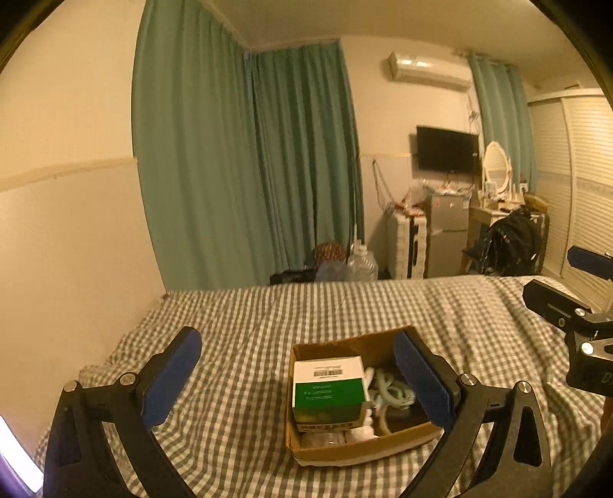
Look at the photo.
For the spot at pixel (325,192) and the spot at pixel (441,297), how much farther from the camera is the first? About 1714 millimetres.
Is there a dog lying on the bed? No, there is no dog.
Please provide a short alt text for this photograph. A bedroom with green curtains and a box of items resting on a checked bedspread between dark gripper fingers.
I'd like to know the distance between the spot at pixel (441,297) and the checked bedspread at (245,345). About 505 millimetres.
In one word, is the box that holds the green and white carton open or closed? Open
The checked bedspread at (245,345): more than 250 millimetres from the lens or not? Yes.
